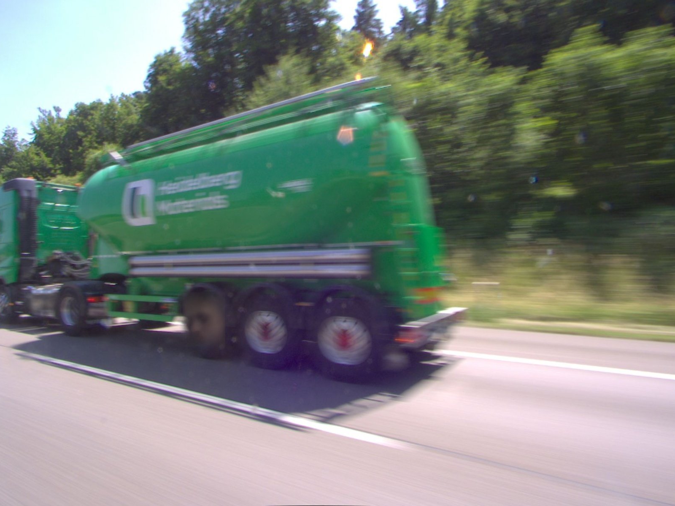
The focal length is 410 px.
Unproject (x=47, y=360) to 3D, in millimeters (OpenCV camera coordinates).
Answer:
(-4624, 1639, 6328)

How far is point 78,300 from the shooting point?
8.81m

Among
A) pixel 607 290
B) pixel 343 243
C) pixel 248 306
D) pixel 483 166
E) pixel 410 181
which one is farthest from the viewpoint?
pixel 483 166

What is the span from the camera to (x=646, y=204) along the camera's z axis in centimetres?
1564

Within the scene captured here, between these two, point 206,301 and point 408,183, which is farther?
point 206,301

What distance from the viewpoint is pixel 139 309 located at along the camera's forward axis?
7750 mm

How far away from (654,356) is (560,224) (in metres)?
9.40

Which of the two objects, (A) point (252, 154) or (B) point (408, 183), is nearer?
(B) point (408, 183)

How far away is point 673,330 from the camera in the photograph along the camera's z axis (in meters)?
9.31

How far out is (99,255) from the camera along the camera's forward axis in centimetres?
1107

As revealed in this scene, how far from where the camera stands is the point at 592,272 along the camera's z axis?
12.6 meters

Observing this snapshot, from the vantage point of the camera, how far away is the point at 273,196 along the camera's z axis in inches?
233

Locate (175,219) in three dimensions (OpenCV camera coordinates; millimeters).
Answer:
(-2816, -564, 7065)

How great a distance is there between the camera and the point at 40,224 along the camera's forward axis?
9821 mm

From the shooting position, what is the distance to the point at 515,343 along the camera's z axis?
8133 mm

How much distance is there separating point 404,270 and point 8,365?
240 inches

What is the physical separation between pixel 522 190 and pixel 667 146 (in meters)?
4.74

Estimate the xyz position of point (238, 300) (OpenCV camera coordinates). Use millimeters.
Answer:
(-1505, 699, 6225)

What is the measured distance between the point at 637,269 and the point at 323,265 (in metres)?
10.8

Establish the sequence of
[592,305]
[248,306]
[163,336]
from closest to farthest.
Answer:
[248,306]
[163,336]
[592,305]

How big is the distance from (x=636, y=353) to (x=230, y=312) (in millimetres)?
6927

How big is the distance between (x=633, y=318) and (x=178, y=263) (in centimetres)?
1082

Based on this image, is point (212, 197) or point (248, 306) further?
point (212, 197)
